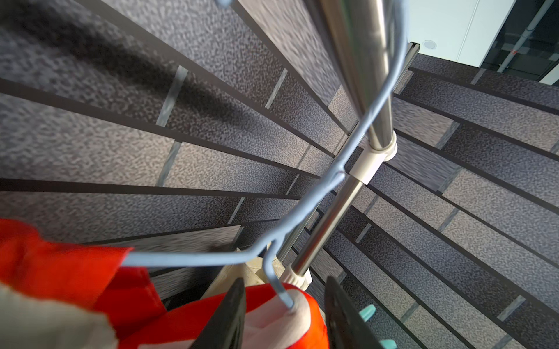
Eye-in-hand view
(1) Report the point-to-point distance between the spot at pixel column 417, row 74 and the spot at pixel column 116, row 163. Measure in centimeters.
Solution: 75.6 cm
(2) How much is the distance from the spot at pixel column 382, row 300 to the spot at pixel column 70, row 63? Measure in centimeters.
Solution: 76.2 cm
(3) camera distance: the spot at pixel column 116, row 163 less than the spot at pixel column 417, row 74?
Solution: yep
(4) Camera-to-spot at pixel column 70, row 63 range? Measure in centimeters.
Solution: 16.4 cm
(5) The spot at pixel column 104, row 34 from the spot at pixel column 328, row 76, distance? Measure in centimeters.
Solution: 37.6 cm
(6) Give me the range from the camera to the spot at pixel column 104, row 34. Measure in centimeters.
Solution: 16.9 cm
